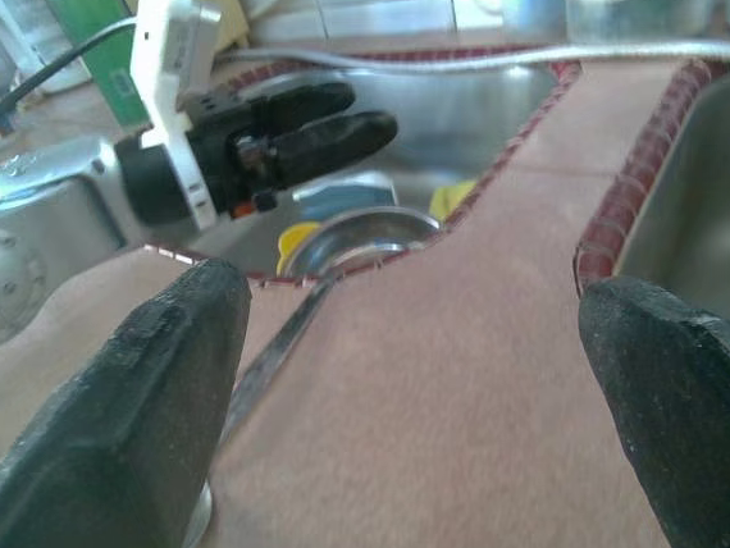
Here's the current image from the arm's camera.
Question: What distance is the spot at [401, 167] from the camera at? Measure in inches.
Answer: roughly 23.1 in

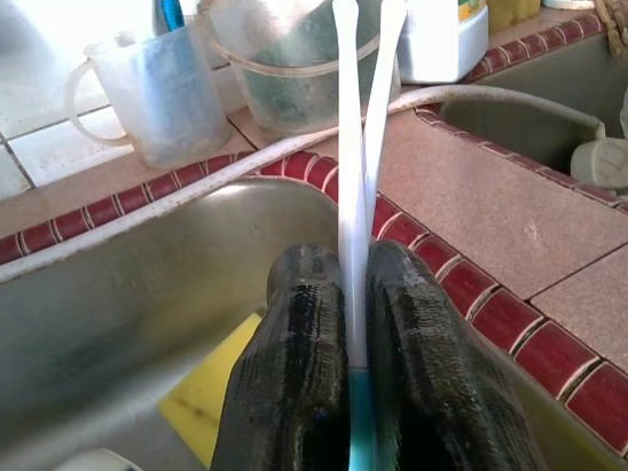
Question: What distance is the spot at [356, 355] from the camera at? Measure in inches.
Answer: roughly 3.2 in

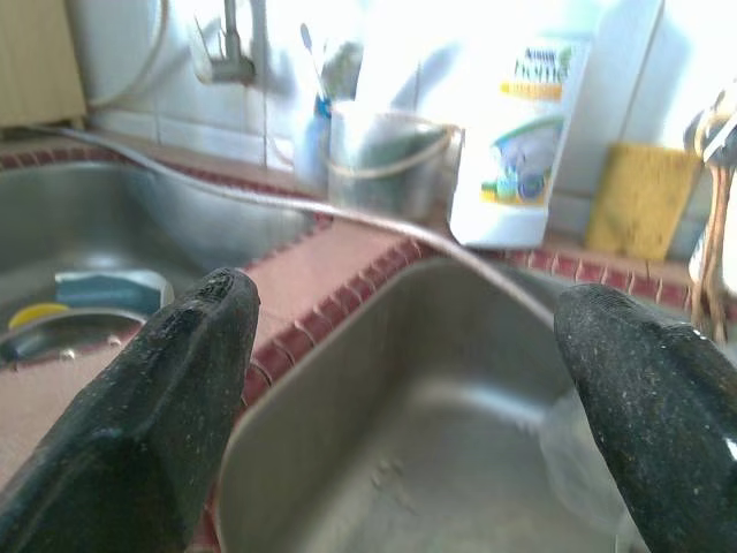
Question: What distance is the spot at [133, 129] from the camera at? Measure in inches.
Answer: roughly 25.9 in

